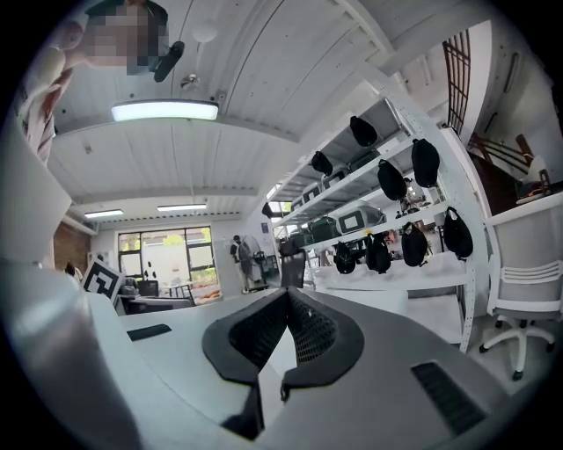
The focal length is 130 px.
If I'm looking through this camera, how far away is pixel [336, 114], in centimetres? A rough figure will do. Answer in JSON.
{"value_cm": 148}
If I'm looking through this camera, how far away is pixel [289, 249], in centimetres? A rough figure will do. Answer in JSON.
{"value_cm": 143}
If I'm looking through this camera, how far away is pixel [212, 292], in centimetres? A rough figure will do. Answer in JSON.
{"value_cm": 346}
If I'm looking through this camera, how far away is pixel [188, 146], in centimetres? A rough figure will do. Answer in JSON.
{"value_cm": 173}
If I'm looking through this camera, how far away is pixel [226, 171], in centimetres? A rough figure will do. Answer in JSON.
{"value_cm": 268}
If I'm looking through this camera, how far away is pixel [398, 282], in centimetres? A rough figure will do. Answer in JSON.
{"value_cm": 69}
